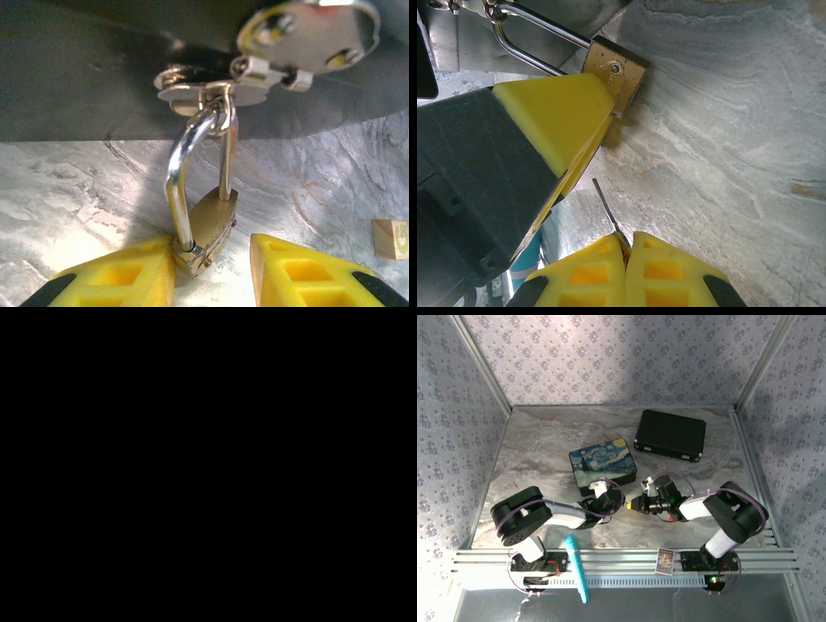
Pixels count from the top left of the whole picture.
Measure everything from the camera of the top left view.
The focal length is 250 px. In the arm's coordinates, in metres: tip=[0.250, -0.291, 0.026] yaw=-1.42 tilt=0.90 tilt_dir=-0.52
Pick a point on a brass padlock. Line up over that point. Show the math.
Brass padlock: pixel (208, 224)
Where the gripper would land: (211, 248)
Gap right in the image ≈ -0.005 m
Gap up in the image ≈ 0.010 m
Image right, in the arm's axes = (cos(yaw), sin(yaw)) = (cos(-1.42), sin(-1.42)) = (0.150, -0.989)
Image up, in the arm's axes = (-sin(yaw), cos(yaw)) = (0.989, 0.150)
Move = gap right × image right + gap up × image up = -0.005 × (0.150, -0.989) + 0.010 × (0.989, 0.150) = (0.009, 0.006) m
Target = tip + move = (0.250, -0.291) + (0.009, 0.006) = (0.259, -0.285) m
Length of the move = √(0.009² + 0.006²) = 0.011 m
Already lined up (within 0.02 m)? 0.011 < 0.02, so yes
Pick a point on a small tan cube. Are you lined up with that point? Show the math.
Small tan cube: pixel (390, 238)
Where the gripper would land: (211, 248)
Gap right in the image ≈ 0.172 m
Gap up in the image ≈ -0.009 m, ignoring height (the point only appears above the landing spot because of the viewpoint)
Image right, in the arm's axes = (cos(yaw), sin(yaw)) = (cos(-1.42), sin(-1.42)) = (0.150, -0.989)
Image up, in the arm's axes = (-sin(yaw), cos(yaw)) = (0.989, 0.150)
Move = gap right × image right + gap up × image up = 0.172 × (0.150, -0.989) + (-0.009) × (0.989, 0.150) = (0.017, -0.171) m
Target = tip + move = (0.250, -0.291) + (0.017, -0.171) = (0.267, -0.462) m
Length of the move = √(0.017² + (-0.171)²) = 0.172 m
Lined up (within 0.02 m)? 0.172 ≥ 0.02, so no
